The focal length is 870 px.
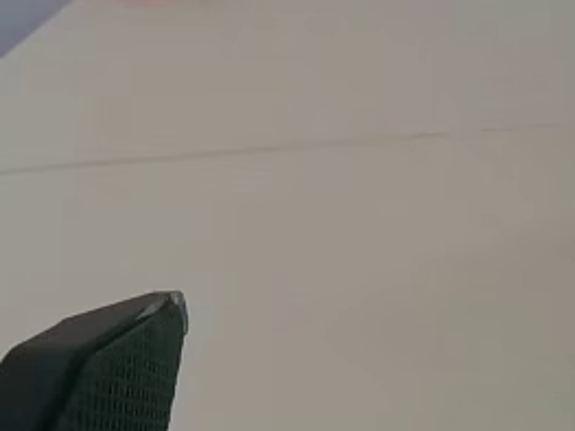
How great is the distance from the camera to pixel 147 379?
0.093m

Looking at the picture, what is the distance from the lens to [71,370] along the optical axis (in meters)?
0.076

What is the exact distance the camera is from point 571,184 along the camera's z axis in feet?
0.925

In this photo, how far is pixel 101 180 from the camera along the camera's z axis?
37.9 centimetres
